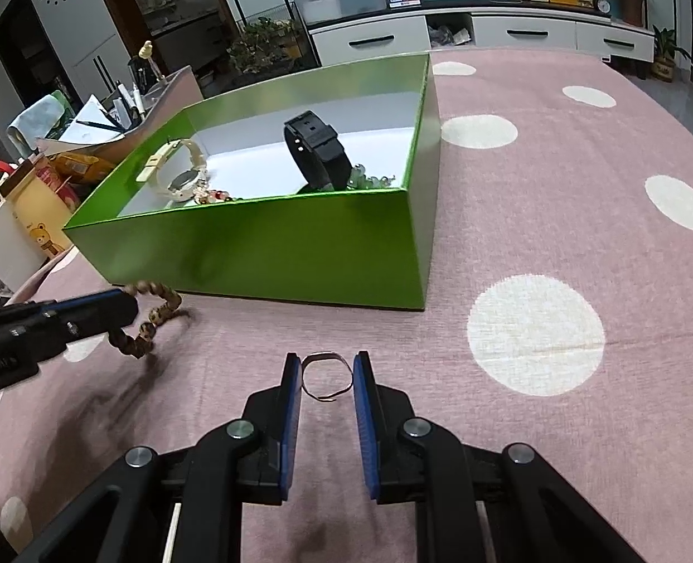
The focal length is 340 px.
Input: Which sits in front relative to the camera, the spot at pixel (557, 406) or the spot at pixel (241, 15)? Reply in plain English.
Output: The spot at pixel (557, 406) sits closer.
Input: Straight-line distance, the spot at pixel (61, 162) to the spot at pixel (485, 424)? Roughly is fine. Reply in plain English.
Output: About 59 centimetres apart.
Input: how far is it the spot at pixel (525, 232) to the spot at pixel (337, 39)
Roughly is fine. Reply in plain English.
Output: ~175 centimetres
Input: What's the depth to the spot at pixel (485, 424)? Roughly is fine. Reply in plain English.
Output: Its depth is about 13 centimetres.
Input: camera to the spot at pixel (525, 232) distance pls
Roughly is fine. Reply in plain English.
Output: About 19 centimetres from the camera.
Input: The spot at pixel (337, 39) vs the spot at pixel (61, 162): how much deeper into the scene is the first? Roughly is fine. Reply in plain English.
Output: by 108 centimetres
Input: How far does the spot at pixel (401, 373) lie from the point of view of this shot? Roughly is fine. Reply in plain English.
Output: The spot at pixel (401, 373) sits about 15 centimetres away.
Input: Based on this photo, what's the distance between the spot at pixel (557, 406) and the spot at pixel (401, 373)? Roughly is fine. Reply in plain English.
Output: ~7 centimetres
